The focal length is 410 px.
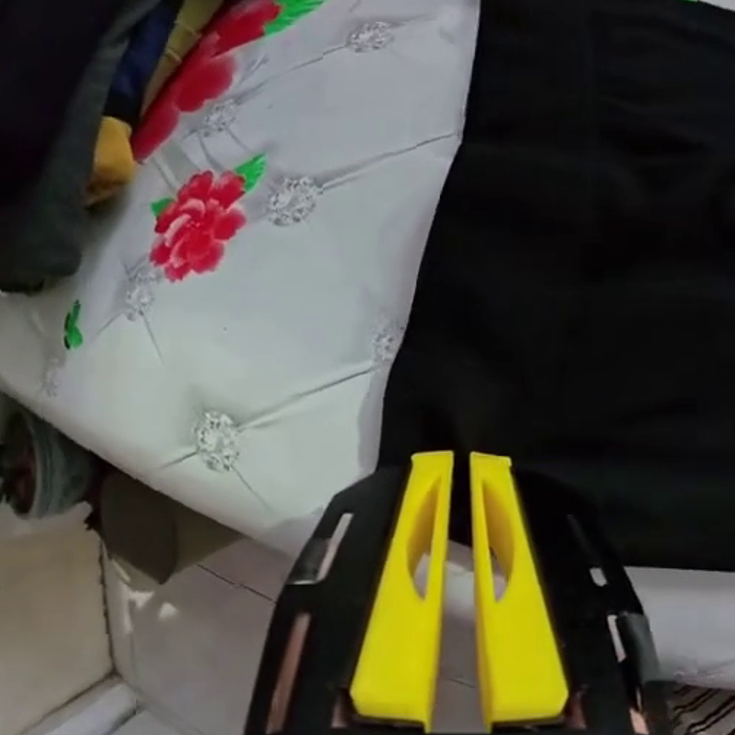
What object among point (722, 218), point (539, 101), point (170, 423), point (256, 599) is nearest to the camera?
point (722, 218)

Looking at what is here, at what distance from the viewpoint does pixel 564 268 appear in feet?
0.658

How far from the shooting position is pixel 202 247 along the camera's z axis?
0.942ft

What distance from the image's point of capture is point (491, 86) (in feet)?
0.760

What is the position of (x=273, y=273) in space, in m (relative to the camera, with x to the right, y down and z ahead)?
(-0.060, -0.060, 0.262)

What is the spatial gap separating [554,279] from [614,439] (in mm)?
90

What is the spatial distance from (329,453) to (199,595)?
147.6 cm

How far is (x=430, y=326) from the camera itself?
0.223 meters

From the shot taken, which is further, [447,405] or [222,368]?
[222,368]

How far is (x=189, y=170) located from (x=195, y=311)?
0.127 meters

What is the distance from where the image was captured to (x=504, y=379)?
0.677 feet

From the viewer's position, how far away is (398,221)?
0.242 m

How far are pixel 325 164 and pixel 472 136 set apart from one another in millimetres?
96

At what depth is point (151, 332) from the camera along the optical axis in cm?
28.9

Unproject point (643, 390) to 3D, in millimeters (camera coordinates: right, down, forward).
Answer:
(140, 7, 179)

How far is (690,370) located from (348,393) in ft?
0.615

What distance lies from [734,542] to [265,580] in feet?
4.480

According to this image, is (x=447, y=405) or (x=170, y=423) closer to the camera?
(x=447, y=405)

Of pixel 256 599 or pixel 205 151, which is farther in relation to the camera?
pixel 256 599

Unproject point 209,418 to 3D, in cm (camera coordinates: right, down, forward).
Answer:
(-10.3, 2.9, 26.1)

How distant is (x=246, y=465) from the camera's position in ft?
0.815

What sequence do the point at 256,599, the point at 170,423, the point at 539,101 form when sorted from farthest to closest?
the point at 256,599
the point at 170,423
the point at 539,101

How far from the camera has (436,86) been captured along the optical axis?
0.820ft
